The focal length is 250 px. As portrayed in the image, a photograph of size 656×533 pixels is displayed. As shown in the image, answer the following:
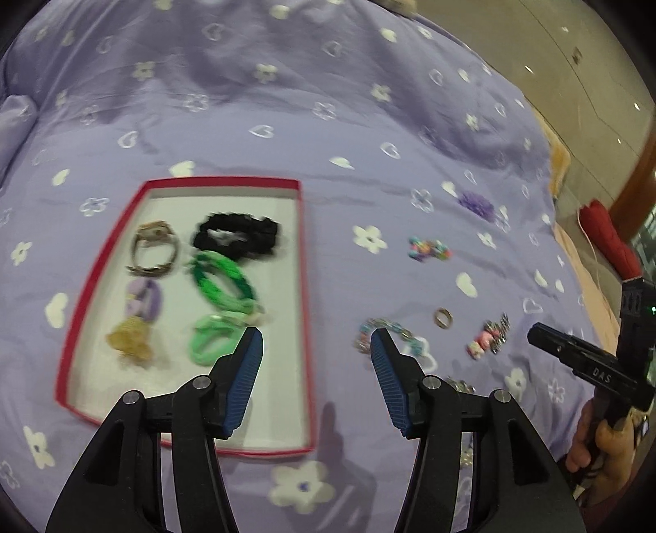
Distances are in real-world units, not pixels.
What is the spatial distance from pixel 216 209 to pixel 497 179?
673 mm

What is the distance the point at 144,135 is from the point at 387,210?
0.41m

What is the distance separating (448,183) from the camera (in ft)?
1.48

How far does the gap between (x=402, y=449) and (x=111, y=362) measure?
249mm

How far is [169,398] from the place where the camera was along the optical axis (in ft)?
0.22

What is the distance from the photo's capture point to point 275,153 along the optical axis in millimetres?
350

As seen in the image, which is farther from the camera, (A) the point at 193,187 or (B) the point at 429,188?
(B) the point at 429,188

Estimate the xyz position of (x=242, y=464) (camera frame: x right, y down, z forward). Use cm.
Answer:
(-5.0, 13.1, 12.8)

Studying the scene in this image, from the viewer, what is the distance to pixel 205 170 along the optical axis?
0.32 metres

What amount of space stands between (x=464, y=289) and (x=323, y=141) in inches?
12.60

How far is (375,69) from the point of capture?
40.0 centimetres

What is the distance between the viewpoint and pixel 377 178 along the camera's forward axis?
0.37 meters

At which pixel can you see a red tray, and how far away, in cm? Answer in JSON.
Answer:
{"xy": [305, 311], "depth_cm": 19.8}

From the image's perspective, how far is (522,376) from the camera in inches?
7.84

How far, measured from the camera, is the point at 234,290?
0.22 m

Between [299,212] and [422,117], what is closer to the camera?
[299,212]

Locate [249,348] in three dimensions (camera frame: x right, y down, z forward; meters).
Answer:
(-0.027, 0.032, 0.096)

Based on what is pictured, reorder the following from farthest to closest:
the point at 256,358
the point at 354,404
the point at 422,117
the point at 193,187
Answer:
the point at 422,117, the point at 193,187, the point at 354,404, the point at 256,358
